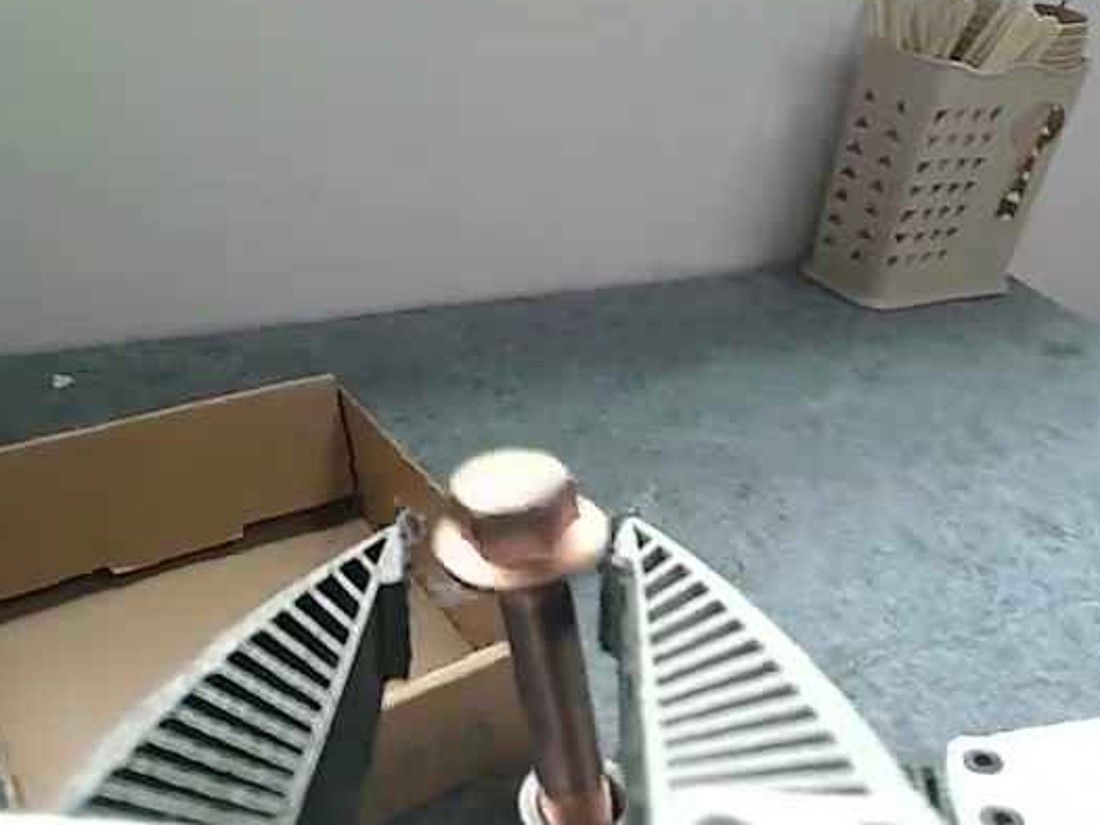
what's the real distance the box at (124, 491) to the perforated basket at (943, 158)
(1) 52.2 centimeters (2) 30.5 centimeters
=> 1
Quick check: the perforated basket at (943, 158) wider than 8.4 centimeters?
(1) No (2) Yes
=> 2
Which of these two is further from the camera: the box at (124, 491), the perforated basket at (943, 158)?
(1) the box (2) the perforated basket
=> 2
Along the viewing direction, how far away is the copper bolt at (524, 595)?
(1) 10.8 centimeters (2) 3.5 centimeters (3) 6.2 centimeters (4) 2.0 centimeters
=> 1
